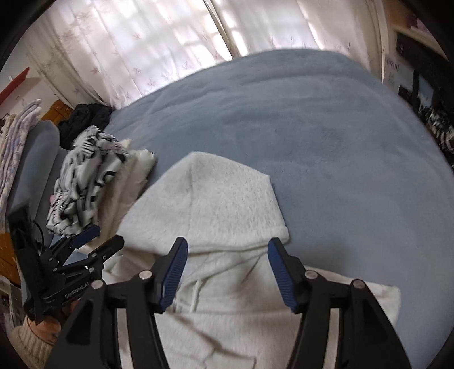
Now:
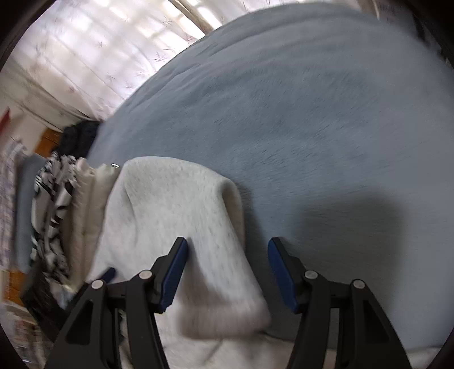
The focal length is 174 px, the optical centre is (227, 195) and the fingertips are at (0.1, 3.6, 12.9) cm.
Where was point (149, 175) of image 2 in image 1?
[212, 165]
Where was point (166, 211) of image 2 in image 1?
[223, 187]
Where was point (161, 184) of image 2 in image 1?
[220, 171]
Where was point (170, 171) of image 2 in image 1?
[230, 165]
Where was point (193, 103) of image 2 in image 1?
[231, 123]
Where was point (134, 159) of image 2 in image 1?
[199, 152]
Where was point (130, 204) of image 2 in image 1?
[191, 180]
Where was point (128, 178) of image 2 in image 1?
[195, 162]
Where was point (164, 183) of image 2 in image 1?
[223, 171]
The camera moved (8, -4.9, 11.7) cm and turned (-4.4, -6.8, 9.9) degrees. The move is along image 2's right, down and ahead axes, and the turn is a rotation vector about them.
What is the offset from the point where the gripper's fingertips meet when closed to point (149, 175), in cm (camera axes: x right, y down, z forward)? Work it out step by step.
Same point in image 1: (212, 165)
Lens distortion: too large to triangulate
Depth ≈ 17.2 cm
Right of the camera ≈ -8.3 cm
Down from the camera ≈ -2.1 cm
From the fingertips = (right, down, depth) - fingertips = (-8.3, -2.1, 17.2) - (0.1, 3.6, 12.9) = (-8.4, -5.7, 4.3) cm
Between the fingers? no
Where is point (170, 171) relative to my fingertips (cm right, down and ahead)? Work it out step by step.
Same point in image 1: (230, 165)
Lens distortion: small
Corrected for the turn = (230, 165) rotated by (4.4, 6.8, -9.9) degrees = (244, 149)
Disparity in x = 244 - 170 = 74 px
Pixels from centre = 244 - 227 = 17 px
Depth = (focal length · move right - pixels from centre · move ahead) / disparity = (174 · 8 - 17 · 11.7) / 74 = (1392 - 198.9) / 74 = 1193.1 / 74 = 16.1 cm
Right of the camera ≈ -5.6 cm
Down from the camera ≈ -2.4 cm
From the fingertips = (right, down, depth) - fingertips = (-5.6, -2.4, 16.1) - (0.1, 3.6, 12.9) = (-5.7, -6.0, 3.2) cm
Between the fingers? no
